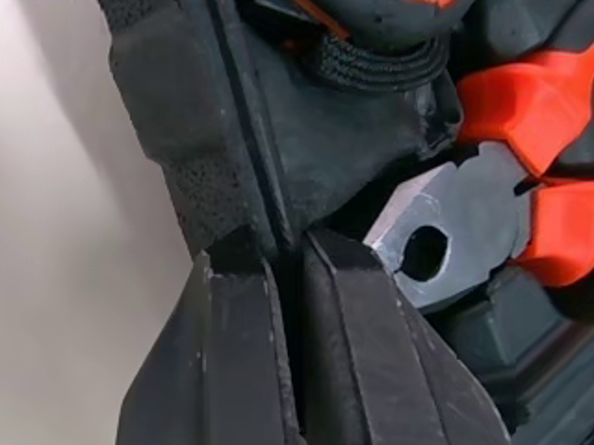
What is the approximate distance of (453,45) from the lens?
0.131 meters

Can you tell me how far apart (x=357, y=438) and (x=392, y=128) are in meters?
0.062

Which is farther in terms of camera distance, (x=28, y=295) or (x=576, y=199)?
(x=576, y=199)

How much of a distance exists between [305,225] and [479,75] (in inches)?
2.01

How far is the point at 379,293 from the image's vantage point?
0.078 m

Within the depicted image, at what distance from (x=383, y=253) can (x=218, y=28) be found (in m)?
0.040

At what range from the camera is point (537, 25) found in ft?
0.432

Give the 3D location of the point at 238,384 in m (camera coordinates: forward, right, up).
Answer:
(0.065, -0.005, -0.014)

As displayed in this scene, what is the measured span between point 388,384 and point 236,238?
31 mm

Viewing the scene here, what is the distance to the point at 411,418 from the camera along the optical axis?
0.065m

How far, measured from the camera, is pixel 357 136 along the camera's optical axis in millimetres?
110

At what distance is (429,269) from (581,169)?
4.5 centimetres

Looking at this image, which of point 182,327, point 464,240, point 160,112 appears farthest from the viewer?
point 464,240

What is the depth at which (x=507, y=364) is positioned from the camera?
125mm

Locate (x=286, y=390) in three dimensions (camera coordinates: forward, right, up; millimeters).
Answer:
(67, -1, -15)

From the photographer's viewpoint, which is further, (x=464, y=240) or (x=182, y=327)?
(x=464, y=240)

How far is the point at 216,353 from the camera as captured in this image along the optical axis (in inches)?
2.68

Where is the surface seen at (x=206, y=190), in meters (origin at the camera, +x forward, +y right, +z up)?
(0.098, -0.012, 0.004)

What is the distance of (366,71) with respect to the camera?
0.346 ft

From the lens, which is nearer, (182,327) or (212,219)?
(182,327)

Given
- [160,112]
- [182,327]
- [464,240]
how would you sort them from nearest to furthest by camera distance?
[182,327] → [160,112] → [464,240]

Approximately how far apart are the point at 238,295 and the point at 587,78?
9.1 cm

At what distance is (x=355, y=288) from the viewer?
3.10 inches
